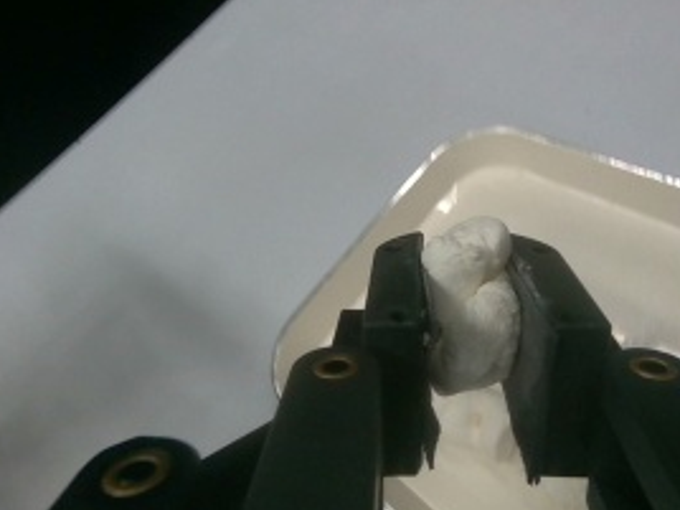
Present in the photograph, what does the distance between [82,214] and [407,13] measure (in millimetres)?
254

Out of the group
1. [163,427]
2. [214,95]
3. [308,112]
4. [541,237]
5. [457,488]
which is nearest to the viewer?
[457,488]

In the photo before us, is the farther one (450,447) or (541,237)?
(541,237)

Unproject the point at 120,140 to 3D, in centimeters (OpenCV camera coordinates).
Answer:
(-15.9, -8.4, 42.8)

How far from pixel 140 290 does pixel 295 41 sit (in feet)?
0.668

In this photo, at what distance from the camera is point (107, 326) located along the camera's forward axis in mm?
315

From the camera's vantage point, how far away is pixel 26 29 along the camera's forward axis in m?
0.628

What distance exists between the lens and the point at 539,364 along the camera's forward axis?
7.7 centimetres

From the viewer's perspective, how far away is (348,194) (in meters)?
0.286

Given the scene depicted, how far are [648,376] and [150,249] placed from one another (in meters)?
0.307

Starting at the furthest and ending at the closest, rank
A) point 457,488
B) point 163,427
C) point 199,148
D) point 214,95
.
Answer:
point 214,95 → point 199,148 → point 163,427 → point 457,488

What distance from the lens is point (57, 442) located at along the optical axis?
28.2cm

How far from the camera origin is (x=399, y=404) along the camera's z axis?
0.255ft

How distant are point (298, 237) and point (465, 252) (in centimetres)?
19.5

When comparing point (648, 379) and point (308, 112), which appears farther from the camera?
point (308, 112)

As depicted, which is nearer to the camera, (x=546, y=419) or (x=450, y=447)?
(x=546, y=419)

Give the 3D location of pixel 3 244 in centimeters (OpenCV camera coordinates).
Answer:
(-23.3, -0.7, 41.6)

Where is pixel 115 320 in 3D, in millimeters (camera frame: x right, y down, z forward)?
(-119, 36, 314)

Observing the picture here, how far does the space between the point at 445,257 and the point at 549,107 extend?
194 mm

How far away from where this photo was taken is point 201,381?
0.261 metres

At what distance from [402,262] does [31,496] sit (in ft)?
0.838

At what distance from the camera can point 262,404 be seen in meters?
0.238

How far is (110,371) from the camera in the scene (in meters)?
0.293
